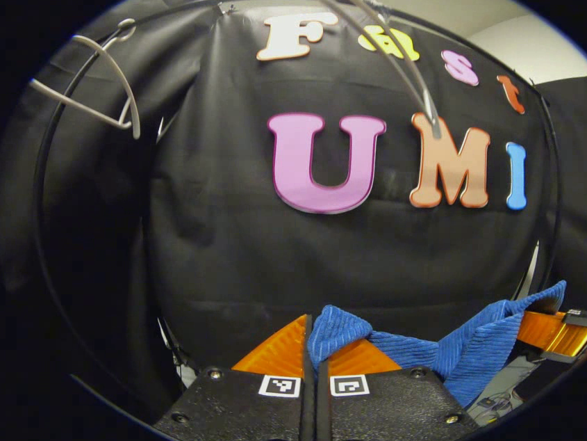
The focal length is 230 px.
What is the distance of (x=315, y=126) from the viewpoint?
1.718 feet

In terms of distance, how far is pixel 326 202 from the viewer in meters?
0.550

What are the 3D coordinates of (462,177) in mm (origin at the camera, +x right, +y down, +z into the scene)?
(481, -140, 490)

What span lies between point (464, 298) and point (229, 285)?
725 millimetres

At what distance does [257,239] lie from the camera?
56.0 centimetres

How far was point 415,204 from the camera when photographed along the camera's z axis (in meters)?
0.523

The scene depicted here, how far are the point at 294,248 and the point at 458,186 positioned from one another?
1.667 feet

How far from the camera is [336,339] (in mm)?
105

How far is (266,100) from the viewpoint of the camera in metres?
0.530

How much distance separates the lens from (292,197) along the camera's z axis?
55.5 centimetres

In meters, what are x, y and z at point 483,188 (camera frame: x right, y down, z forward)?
(0.577, -0.109, 0.489)

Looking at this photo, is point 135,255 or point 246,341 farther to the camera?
point 246,341

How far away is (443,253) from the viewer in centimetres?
54.1

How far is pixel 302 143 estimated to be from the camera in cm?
53.7

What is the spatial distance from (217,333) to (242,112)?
714 millimetres

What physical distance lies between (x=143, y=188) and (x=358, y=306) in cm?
68.7

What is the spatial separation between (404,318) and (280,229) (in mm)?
473

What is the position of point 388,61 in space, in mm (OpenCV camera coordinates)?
(283, -570, 477)

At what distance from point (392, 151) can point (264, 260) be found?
0.465m
